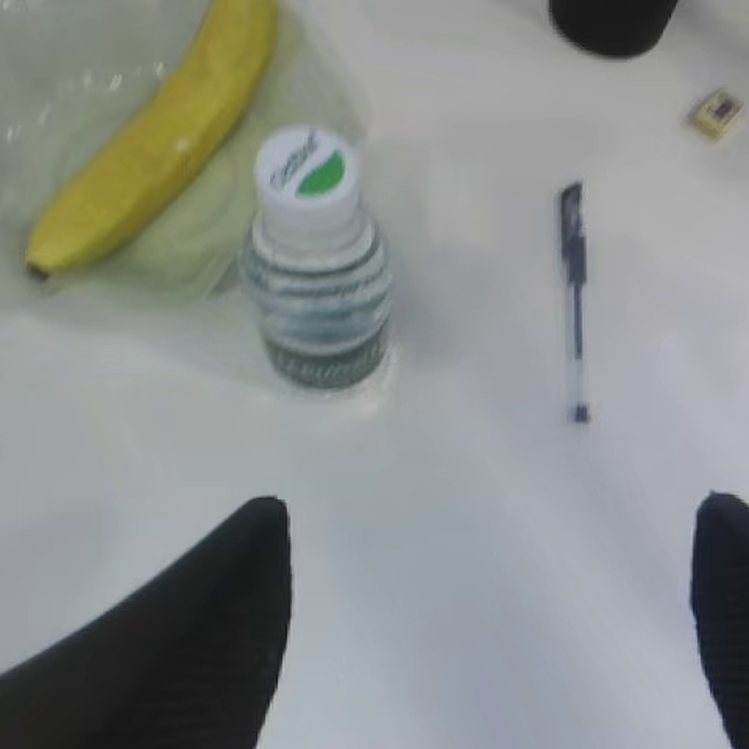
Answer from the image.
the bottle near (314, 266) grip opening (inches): 2
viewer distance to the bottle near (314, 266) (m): 0.27
